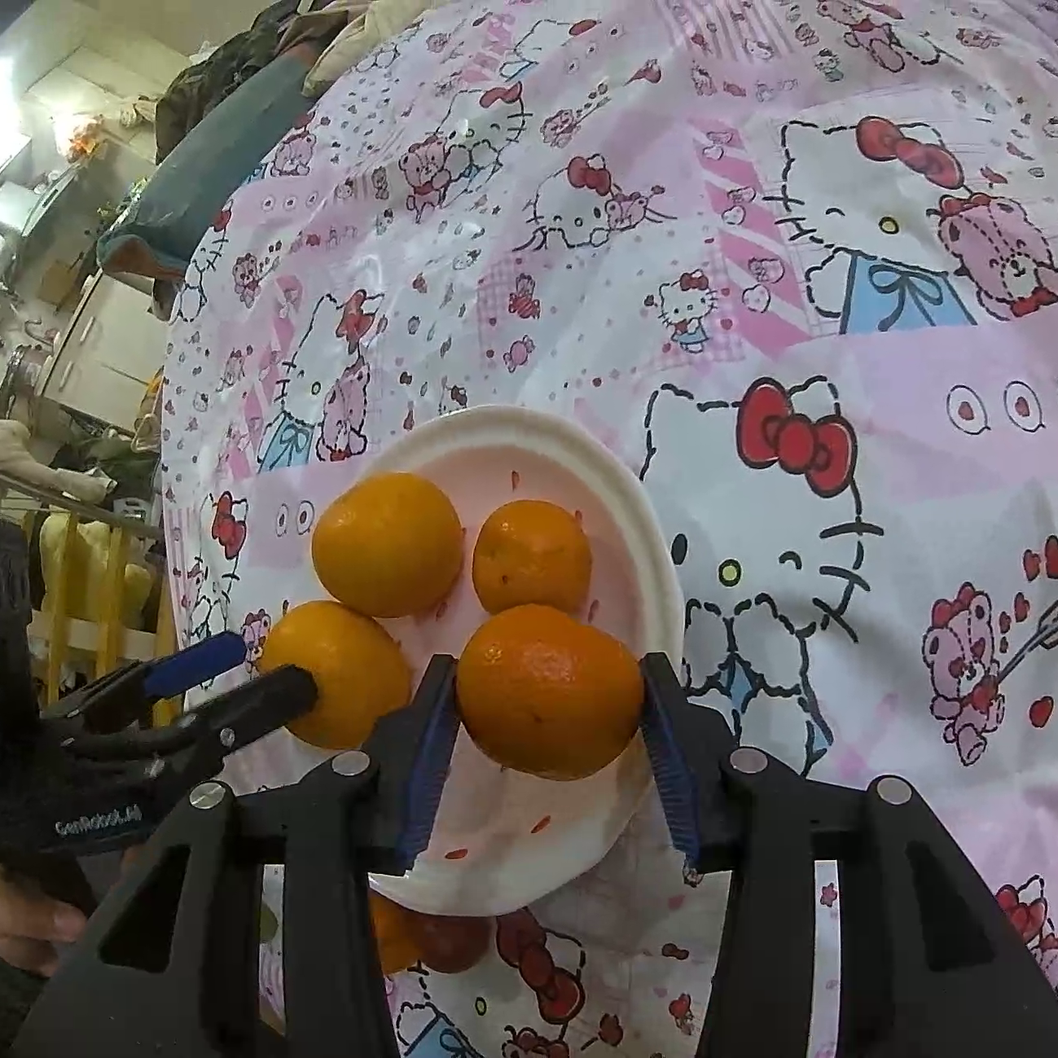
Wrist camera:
If someone dragged the mandarin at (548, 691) to the plate at (511, 835), would that drag bring the object closer to the camera or farther from it? -> farther
Considering only the image's vertical axis, to reach the plate at (511, 835), which way does the pink Hello Kitty cloth at (878, 280) need to move? -> down
To place the mandarin at the pink Hello Kitty cloth at (878, 280), which direction across the image would it travel, left or right? -> right
